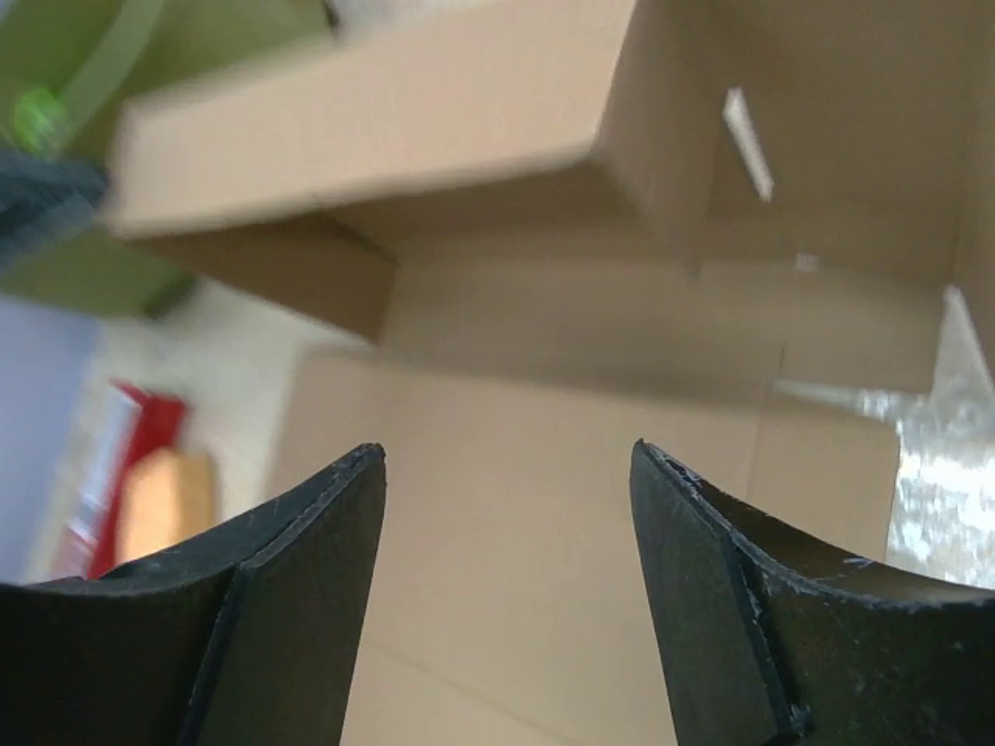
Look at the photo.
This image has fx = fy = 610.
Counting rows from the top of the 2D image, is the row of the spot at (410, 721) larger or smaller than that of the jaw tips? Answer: Larger.
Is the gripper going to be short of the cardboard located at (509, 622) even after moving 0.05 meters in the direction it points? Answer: No.
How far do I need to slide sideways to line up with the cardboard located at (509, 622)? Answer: Right by 0.001 meters.
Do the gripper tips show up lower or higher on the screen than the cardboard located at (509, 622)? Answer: Higher.
